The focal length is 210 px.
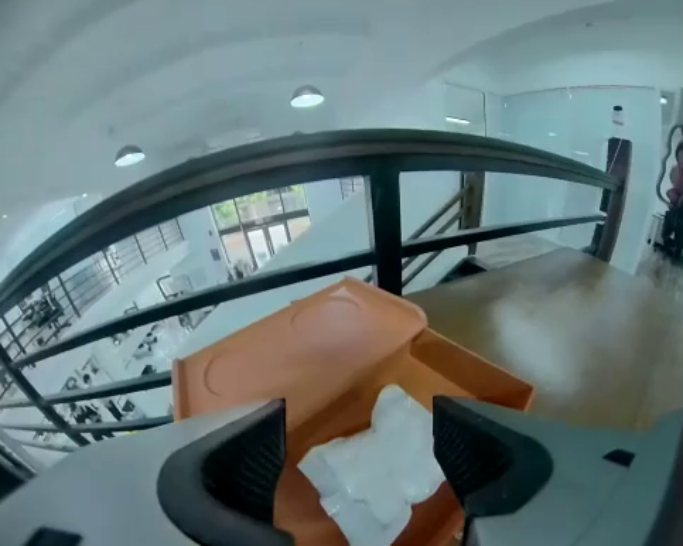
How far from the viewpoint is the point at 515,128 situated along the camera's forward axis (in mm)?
3099

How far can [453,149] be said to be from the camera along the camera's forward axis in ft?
1.183

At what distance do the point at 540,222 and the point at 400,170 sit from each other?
54.7 centimetres

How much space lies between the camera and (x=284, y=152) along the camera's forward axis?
1.027 feet

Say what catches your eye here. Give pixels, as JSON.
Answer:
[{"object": "orange open-lidded box", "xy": [318, 347]}, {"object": "crumpled white paper", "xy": [369, 481]}]

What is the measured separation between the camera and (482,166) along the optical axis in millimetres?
400

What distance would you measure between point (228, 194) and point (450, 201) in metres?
2.482

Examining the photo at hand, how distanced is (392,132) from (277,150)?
0.192 m

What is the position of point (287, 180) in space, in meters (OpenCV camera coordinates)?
(-0.089, -0.153, 0.341)

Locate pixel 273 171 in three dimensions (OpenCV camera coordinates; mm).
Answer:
(-108, -161, 325)

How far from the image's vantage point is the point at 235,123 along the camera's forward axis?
15.762 feet

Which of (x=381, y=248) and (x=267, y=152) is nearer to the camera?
(x=267, y=152)

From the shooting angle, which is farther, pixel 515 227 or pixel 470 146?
pixel 515 227

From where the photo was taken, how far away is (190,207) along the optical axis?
0.312 metres

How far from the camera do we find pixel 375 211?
1.377 ft

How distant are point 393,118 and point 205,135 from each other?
468.2 centimetres

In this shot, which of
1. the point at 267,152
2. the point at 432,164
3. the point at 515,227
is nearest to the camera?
the point at 267,152

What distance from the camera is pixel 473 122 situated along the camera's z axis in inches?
131.80
